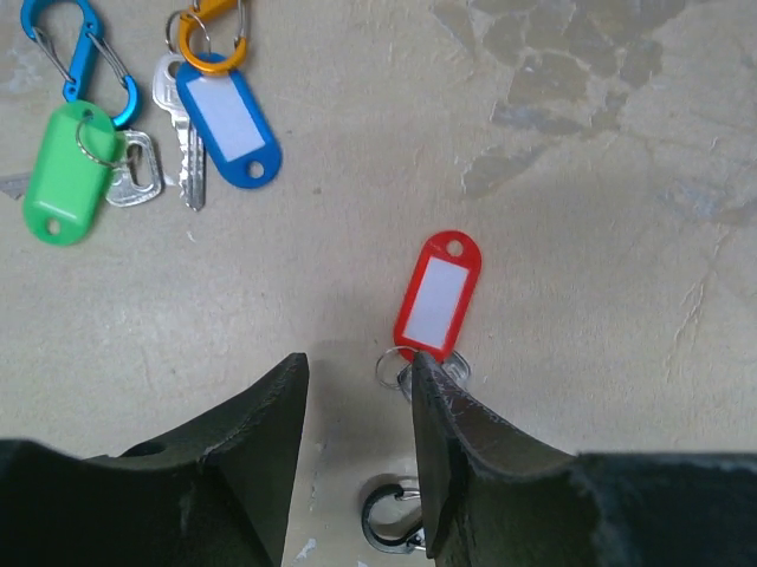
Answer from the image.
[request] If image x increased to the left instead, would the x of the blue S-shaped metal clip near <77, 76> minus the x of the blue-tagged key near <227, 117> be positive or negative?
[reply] Positive.
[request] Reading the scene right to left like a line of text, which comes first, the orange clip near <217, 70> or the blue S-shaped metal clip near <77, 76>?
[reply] The orange clip.
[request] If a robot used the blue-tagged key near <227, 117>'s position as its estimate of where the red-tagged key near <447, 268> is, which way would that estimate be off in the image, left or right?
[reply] Left.
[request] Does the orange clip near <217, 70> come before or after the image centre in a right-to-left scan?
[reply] After.
